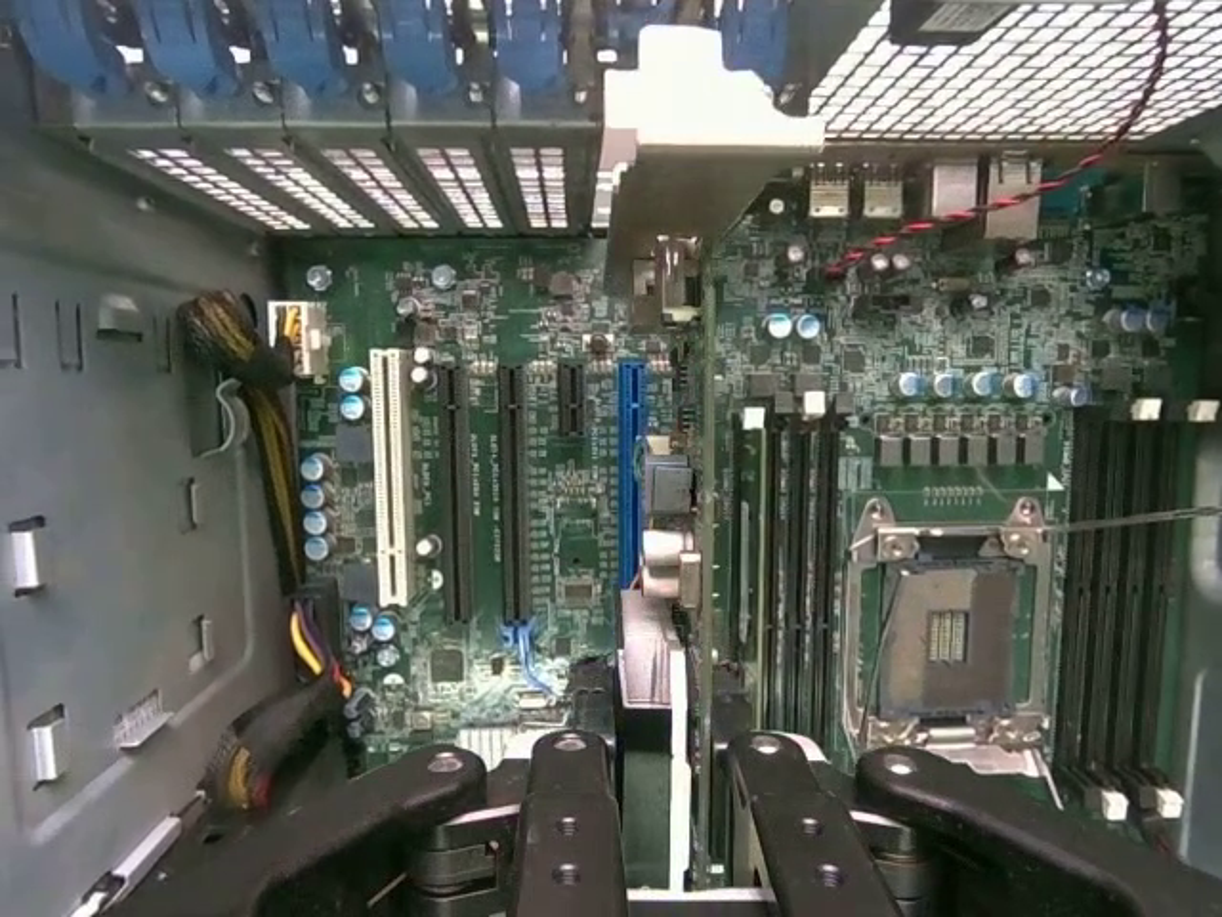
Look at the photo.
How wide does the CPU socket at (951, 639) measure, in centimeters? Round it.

I'd say 8cm.

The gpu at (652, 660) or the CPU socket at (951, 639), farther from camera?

The CPU socket sits farther back.

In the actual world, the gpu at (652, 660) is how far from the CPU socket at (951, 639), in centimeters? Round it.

Estimated: 18cm.

